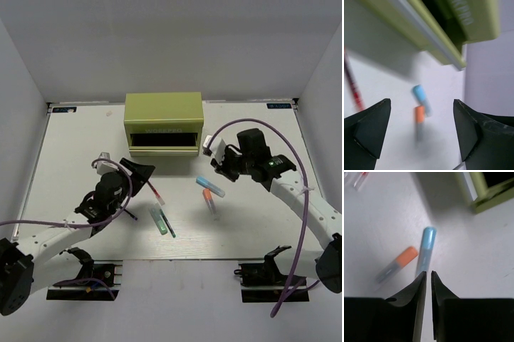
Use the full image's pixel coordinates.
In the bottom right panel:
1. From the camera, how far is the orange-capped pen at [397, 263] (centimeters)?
28.3
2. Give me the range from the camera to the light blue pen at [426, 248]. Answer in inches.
11.3
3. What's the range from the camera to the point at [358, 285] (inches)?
11.1
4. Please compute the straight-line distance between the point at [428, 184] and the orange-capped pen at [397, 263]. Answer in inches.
7.1
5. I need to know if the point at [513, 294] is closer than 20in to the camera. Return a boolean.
true
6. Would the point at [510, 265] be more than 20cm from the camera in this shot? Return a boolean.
true
